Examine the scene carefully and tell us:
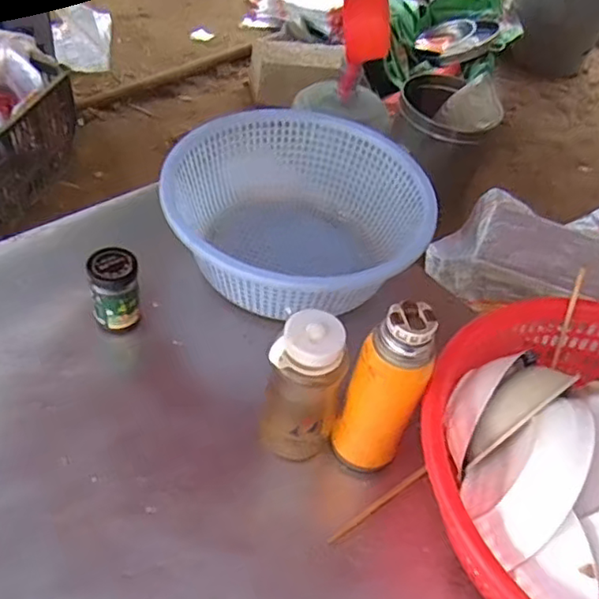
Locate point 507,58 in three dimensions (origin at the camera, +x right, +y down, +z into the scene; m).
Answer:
(0.800, -0.928, 2.383)

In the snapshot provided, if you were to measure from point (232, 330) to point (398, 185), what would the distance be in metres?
0.356

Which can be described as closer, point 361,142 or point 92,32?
point 361,142

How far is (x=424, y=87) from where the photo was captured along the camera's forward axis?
187.2cm

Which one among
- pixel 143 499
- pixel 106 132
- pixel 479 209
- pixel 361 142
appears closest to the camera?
pixel 143 499

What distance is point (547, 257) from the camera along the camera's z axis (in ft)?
4.576

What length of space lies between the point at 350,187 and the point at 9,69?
122.5cm

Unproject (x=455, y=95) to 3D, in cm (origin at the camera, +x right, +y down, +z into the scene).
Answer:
(45.3, -59.0, 179.0)

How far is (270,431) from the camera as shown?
74.2cm

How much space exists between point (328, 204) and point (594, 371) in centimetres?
49.0

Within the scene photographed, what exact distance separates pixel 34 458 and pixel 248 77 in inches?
81.25

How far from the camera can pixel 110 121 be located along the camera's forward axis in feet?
6.924

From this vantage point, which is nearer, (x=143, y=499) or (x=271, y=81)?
(x=143, y=499)

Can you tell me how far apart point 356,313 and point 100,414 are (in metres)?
0.419

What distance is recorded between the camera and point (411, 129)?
1.807m

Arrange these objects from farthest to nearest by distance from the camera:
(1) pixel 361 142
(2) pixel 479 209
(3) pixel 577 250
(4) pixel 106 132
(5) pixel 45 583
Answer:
1. (4) pixel 106 132
2. (2) pixel 479 209
3. (3) pixel 577 250
4. (1) pixel 361 142
5. (5) pixel 45 583

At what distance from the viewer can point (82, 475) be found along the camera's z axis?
709 mm

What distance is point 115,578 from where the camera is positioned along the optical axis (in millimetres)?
634

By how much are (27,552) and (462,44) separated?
230.7 centimetres

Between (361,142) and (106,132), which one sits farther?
(106,132)

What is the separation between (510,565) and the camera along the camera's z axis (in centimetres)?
56.7

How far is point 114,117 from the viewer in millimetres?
2133

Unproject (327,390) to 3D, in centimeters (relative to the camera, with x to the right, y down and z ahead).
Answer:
(3.1, 9.9, 66.7)
